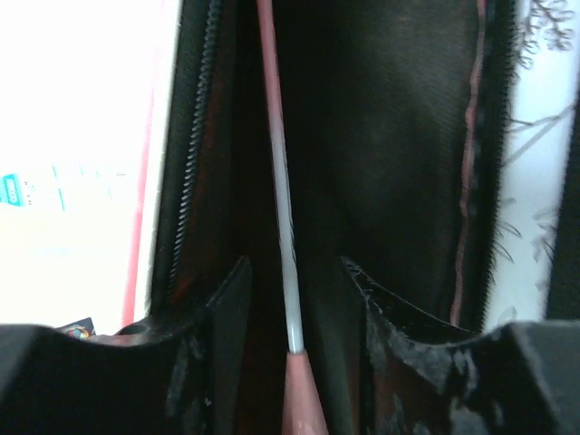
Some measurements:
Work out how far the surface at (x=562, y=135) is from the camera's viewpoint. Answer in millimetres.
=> Roughly 93 millimetres.
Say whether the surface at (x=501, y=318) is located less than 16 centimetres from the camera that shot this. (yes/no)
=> yes
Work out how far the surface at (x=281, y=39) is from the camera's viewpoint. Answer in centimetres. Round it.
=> Looks like 13 centimetres.
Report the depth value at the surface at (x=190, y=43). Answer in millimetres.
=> 96 millimetres.
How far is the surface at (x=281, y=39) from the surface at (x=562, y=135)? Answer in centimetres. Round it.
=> Just about 10 centimetres.
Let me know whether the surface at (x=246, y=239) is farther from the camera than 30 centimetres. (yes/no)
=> no
